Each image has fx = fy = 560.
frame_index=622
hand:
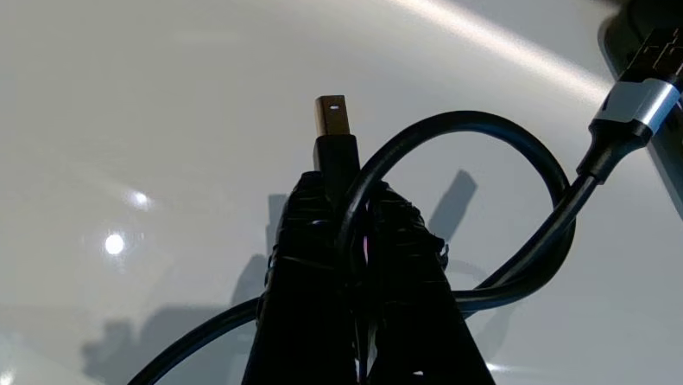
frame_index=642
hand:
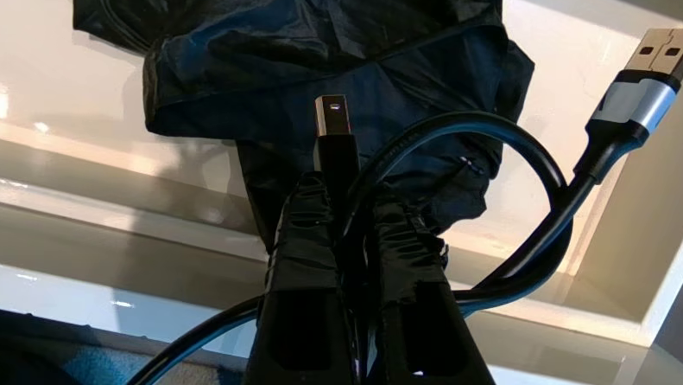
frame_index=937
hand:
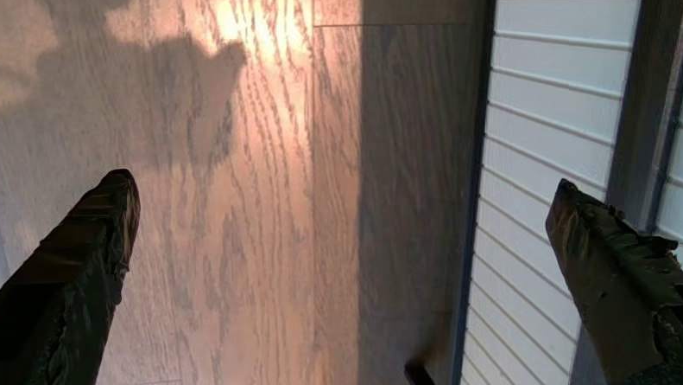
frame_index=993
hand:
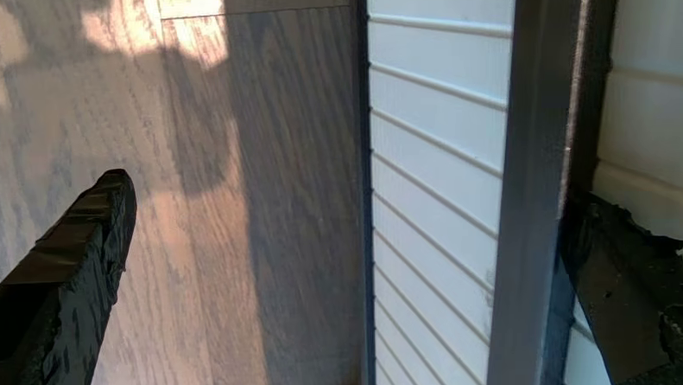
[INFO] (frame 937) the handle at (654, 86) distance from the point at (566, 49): 7.0 cm
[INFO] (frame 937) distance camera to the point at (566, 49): 27.9 cm
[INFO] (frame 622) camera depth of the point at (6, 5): 20.6 cm
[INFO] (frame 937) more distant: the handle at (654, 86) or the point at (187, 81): The point at (187, 81)
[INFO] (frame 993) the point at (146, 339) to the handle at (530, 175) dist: 34.3 cm
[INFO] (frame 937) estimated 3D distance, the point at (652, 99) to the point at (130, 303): 40.9 cm
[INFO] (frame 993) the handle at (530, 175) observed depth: 13.8 cm
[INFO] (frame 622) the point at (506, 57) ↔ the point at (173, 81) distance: 13.4 cm
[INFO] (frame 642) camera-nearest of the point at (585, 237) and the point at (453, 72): The point at (453, 72)
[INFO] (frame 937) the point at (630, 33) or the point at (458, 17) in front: The point at (630, 33)
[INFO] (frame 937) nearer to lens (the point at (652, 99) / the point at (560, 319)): The point at (652, 99)
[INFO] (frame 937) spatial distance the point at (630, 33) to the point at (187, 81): 30.3 cm
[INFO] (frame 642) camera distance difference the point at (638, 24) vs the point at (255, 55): 12.0 cm
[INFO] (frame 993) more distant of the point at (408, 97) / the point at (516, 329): The point at (408, 97)
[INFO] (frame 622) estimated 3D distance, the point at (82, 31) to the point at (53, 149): 4.9 cm
